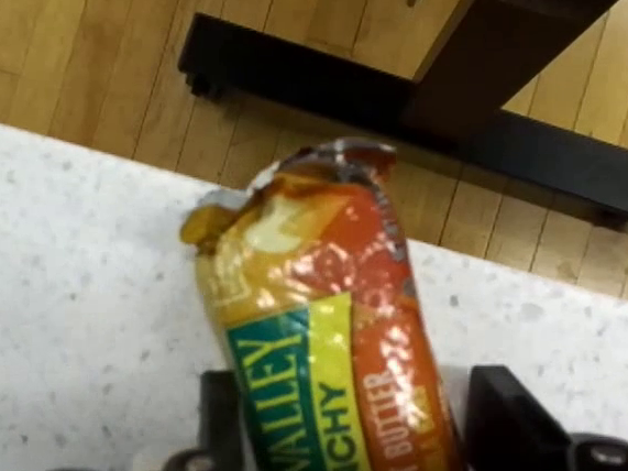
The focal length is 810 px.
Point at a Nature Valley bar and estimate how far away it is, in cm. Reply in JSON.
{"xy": [348, 383], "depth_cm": 14.8}
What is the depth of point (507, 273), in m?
0.18
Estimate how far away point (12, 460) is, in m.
0.18
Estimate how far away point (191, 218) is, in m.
0.17
